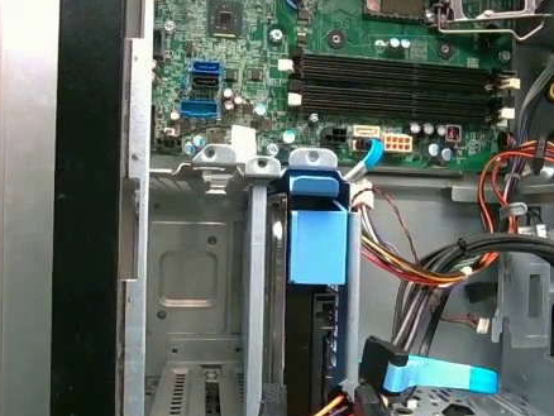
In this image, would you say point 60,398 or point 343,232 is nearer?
point 60,398

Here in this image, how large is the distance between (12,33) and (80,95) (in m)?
0.210

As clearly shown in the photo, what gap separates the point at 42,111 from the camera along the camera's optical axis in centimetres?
31.9

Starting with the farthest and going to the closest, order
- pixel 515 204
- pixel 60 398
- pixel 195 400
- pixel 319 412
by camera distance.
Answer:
pixel 515 204, pixel 195 400, pixel 319 412, pixel 60 398

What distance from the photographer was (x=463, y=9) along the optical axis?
1.110ft

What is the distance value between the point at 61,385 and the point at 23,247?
0.634 ft

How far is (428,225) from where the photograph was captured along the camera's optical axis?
350 mm

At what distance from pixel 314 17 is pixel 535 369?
26.8cm

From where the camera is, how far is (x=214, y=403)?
0.257 m

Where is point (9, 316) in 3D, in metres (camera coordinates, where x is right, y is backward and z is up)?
(-0.168, -0.314, -0.068)

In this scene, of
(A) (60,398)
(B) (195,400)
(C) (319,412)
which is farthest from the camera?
(B) (195,400)

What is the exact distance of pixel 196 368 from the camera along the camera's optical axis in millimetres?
317

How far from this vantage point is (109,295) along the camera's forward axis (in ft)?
0.500

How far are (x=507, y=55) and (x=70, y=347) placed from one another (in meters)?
0.329

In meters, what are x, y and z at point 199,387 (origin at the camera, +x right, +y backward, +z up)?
(-0.044, -0.283, -0.102)

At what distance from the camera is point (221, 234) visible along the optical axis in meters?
0.331

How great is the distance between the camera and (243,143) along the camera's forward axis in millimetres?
267

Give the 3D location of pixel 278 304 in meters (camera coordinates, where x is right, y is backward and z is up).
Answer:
(0.001, -0.184, -0.035)

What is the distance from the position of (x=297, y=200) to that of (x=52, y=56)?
0.225 meters

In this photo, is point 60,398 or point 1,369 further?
point 1,369

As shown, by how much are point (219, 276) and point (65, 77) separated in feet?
0.657

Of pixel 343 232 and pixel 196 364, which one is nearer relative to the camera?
pixel 343 232

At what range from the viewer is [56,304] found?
0.493 ft
